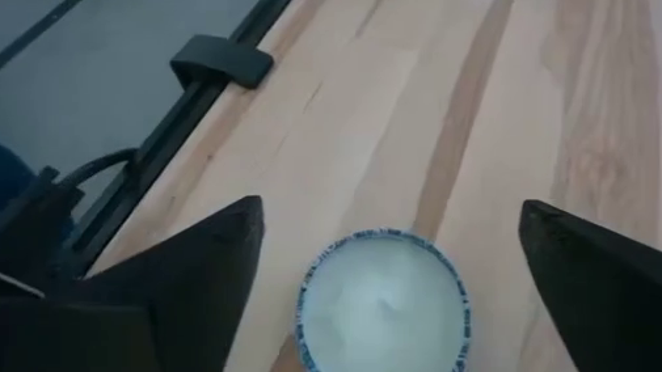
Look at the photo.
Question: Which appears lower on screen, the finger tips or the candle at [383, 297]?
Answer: the candle at [383, 297]

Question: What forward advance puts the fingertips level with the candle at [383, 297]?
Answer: 5.1 cm

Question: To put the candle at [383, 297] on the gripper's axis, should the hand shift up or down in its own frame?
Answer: down

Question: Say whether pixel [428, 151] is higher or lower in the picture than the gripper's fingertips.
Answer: higher

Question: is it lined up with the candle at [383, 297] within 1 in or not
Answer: no

